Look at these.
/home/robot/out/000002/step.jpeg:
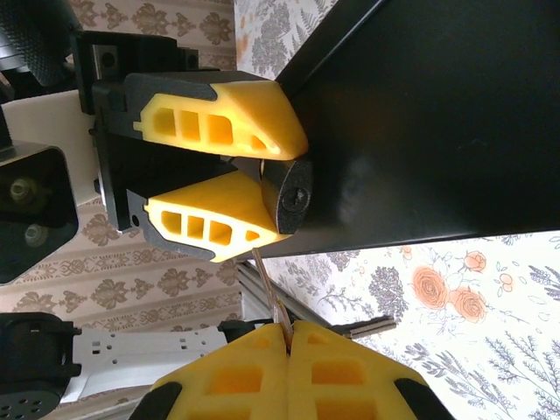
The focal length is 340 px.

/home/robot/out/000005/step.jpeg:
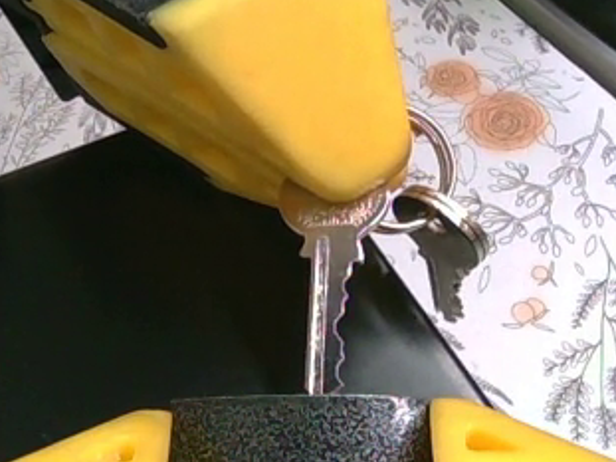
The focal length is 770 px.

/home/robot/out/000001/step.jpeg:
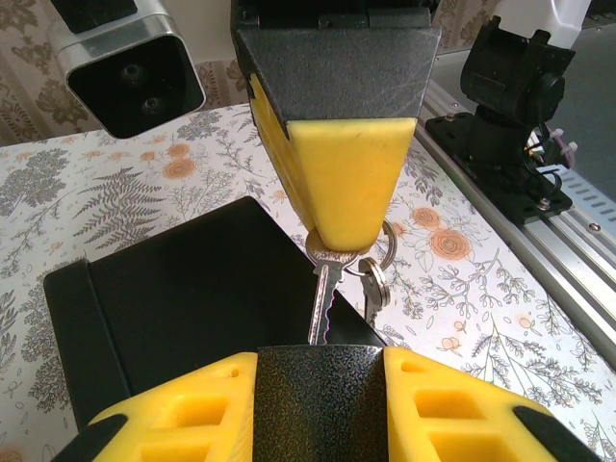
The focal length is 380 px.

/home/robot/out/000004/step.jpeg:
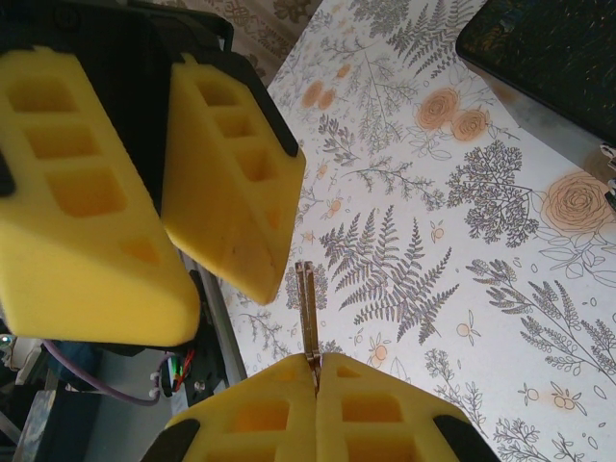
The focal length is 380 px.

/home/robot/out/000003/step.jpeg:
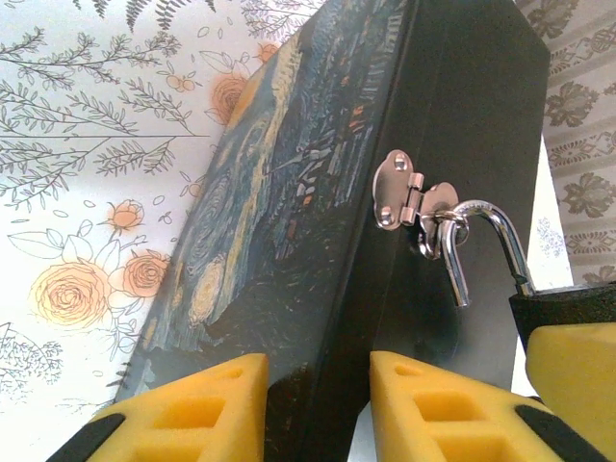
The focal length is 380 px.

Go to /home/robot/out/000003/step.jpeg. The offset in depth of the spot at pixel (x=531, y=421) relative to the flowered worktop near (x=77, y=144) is -16.4 cm.
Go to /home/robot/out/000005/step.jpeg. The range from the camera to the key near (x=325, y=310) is 11.3 cm.
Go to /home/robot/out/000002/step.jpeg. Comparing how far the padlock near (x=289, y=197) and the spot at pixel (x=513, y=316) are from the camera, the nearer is the padlock near (x=289, y=197).
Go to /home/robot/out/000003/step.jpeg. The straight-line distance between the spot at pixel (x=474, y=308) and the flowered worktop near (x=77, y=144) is 23.1 cm.
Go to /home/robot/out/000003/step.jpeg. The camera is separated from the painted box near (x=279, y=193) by 13.7 cm.
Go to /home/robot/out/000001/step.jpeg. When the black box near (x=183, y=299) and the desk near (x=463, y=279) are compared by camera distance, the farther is the desk.
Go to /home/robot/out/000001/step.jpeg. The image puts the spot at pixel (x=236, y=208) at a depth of 16.4 cm.
